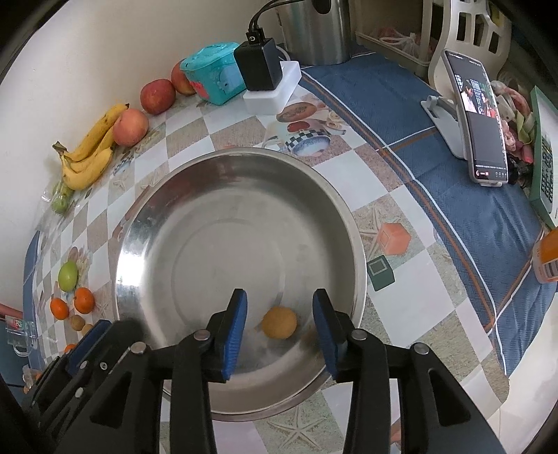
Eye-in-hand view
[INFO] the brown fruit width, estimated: 2.5 cm
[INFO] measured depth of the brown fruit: 14.5 cm
